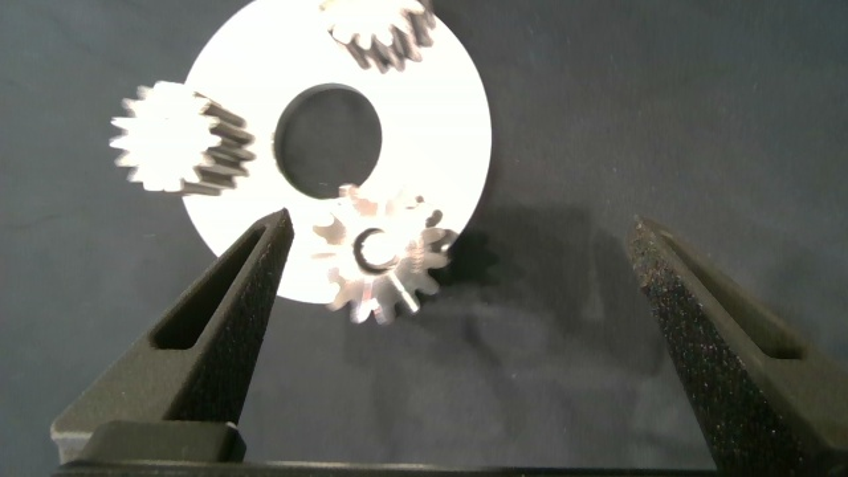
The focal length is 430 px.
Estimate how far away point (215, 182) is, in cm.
15.6
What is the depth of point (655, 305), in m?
0.108
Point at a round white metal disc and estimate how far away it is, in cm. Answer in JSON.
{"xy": [272, 54], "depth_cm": 18.1}
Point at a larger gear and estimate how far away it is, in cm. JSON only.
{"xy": [380, 236], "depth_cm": 14.6}
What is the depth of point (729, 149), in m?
0.169
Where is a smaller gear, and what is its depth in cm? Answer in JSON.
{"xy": [183, 139], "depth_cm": 15.1}
